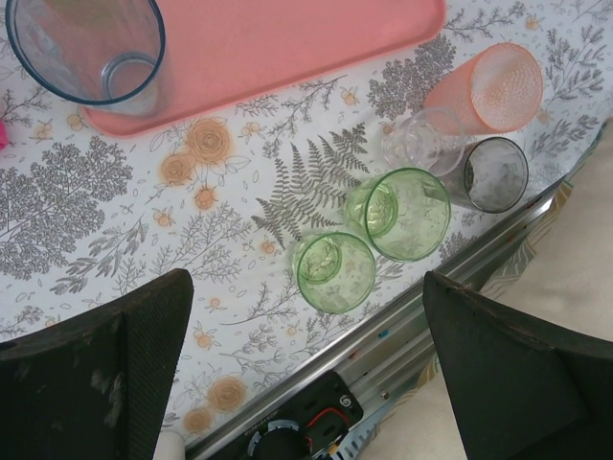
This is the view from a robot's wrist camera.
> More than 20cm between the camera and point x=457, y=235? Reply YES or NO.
YES
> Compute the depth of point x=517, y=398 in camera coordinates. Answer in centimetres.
about 8.1cm
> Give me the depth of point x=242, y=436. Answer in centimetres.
about 41.0cm
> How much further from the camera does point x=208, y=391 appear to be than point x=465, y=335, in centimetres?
about 29.0cm
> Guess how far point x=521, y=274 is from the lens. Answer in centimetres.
about 37.9cm
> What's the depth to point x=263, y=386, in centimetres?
about 41.2cm
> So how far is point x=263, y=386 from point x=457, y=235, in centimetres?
about 28.3cm
